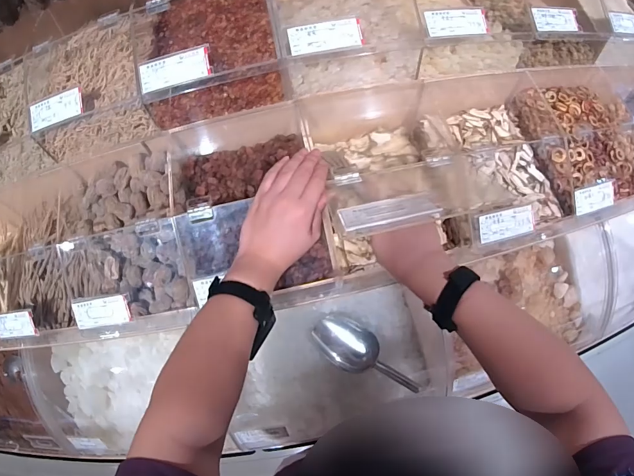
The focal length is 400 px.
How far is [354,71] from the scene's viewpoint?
524 mm

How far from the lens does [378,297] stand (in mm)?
838

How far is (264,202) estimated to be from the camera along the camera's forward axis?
0.452 metres

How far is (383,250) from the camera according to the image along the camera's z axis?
450 millimetres

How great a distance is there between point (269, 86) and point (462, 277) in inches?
13.78

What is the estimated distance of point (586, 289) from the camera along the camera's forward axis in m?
0.744

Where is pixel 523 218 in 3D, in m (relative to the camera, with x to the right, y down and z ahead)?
(0.293, -0.023, 0.509)

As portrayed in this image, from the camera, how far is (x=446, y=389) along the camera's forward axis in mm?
657

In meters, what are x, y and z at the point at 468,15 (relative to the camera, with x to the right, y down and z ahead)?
(0.213, -0.307, 0.460)

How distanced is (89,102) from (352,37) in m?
0.384

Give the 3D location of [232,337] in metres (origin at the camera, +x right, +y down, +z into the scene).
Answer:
(-0.080, 0.096, 0.365)

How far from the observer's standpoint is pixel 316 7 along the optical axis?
0.564 m

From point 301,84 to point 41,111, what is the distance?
38.4 cm

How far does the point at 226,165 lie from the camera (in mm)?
587

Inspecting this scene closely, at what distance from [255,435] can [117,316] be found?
0.336m

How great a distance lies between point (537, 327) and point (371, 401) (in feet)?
1.633

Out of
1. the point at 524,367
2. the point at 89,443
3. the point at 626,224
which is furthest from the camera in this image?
the point at 626,224

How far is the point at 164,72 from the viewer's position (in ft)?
1.472

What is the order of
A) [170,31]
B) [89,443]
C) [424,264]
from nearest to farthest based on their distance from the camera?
[424,264], [170,31], [89,443]

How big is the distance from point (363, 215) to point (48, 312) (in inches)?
21.43

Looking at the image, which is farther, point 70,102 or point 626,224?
point 626,224

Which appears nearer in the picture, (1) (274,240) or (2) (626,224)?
(1) (274,240)
